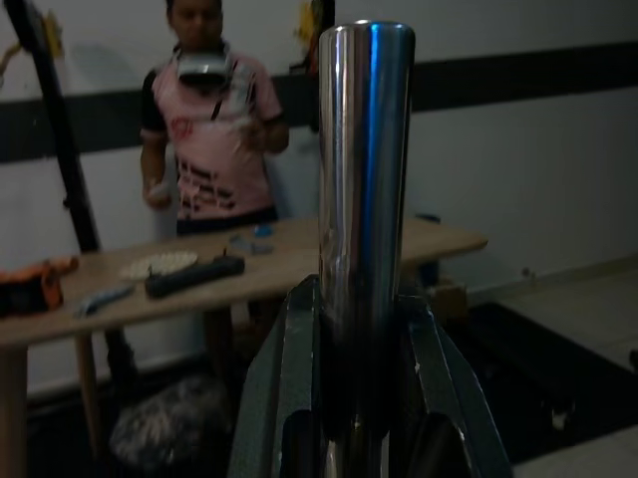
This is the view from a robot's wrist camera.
<question>The person located at <211, 129> — depth (cm)? Format: JSON</question>
<answer>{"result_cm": 115.6}</answer>
<question>Point <46, 93> — depth (cm)? Format: JSON</question>
<answer>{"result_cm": 116.5}</answer>
<question>Which is more close to camera, point <341, 151> or point <180, 126>? Format: JSON</question>
<answer>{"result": "point <341, 151>"}</answer>
<question>how far between the person located at <211, 129> and point <270, 402>
Give it in cm. Format: JSON</question>
<answer>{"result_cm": 118.4}</answer>
<question>From the camera, how far is point <270, 402> (cm)? Format: JSON</question>
<answer>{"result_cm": 6.3}</answer>
<question>From where the camera is, is point <223, 103> the more distant one compared to point <345, 308>? Format: JSON</question>
<answer>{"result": true}</answer>
<question>Please tell me the depth of point <261, 236> as seen from the camera. Give it in cm. Format: JSON</question>
<answer>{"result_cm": 108.0}</answer>
